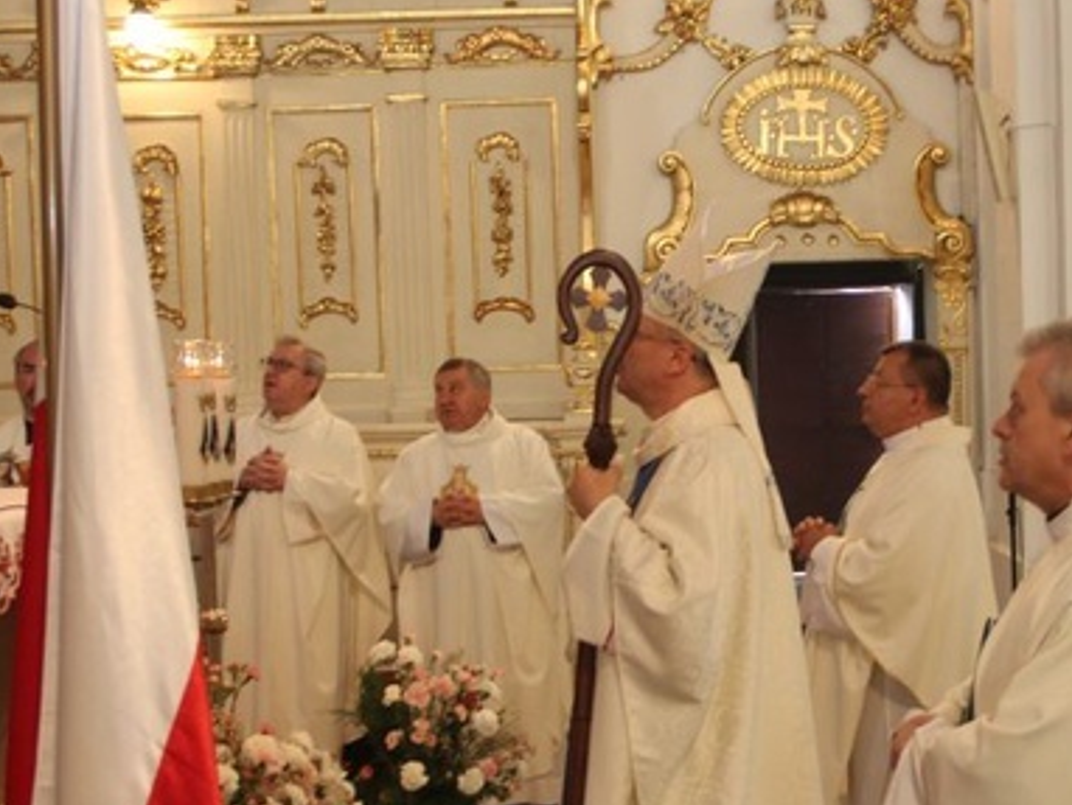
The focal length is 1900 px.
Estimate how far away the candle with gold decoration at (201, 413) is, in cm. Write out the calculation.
Opposite edges: (205, 339), (204, 505)
True size ≈ 34.3 cm
Size in pixels = √((205 − 204)² + (505 − 339)²) = 166 px
Depth = focal length × true size ÷ size in pixels = 1900 × 34.3 ÷ 166 = 392.6 cm
